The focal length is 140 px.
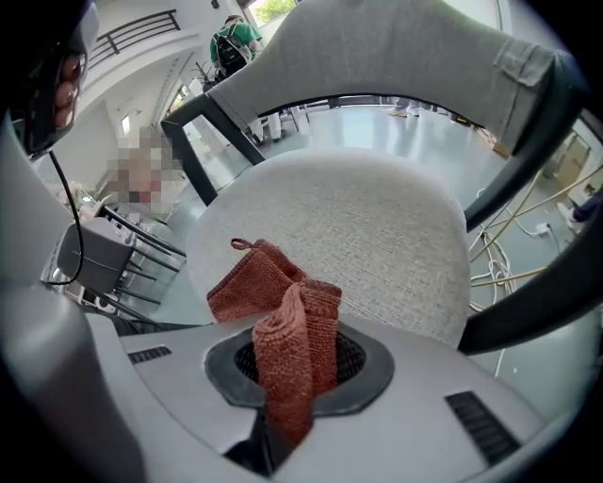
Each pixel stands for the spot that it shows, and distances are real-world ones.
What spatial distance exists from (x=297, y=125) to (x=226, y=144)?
222.1 centimetres

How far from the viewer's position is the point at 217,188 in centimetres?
139.9

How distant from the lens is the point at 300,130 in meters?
1.609

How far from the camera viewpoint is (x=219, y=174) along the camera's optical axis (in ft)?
5.423

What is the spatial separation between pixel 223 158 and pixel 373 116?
2.384 metres

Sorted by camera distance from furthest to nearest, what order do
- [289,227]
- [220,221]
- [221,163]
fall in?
[221,163]
[220,221]
[289,227]

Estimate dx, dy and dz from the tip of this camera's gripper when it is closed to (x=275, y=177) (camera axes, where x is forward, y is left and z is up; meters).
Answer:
(0.131, 0.043, 0.164)

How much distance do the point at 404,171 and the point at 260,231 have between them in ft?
0.698

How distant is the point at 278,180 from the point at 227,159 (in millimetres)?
2394

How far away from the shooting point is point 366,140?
109.6 centimetres

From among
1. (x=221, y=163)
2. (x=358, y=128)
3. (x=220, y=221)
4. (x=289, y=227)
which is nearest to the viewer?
(x=289, y=227)

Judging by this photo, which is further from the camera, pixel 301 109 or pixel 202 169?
pixel 301 109

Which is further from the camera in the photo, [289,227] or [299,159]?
[299,159]

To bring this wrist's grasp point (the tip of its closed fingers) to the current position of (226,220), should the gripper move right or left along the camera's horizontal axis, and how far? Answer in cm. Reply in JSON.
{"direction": "left", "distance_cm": 11.8}

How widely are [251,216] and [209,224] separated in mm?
94

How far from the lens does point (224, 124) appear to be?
0.780 ft

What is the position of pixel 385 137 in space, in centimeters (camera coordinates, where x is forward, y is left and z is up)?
(104.2, -75.4, 95.2)

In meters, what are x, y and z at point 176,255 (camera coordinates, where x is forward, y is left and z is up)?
(1.000, 1.114, -0.129)

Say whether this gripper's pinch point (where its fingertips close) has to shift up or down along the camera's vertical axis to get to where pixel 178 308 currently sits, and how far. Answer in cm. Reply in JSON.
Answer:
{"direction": "down", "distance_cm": 39.7}

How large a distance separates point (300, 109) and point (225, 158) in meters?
1.443

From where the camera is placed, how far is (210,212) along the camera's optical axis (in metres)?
0.247

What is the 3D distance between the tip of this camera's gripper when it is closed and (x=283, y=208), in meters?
0.126

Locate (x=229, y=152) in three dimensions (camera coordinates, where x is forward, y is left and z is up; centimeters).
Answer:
(224.2, 139.5, 164.5)

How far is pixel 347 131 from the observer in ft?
4.194

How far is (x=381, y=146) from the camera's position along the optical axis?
98.7 cm

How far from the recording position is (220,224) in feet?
0.695

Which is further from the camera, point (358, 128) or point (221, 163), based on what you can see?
point (221, 163)
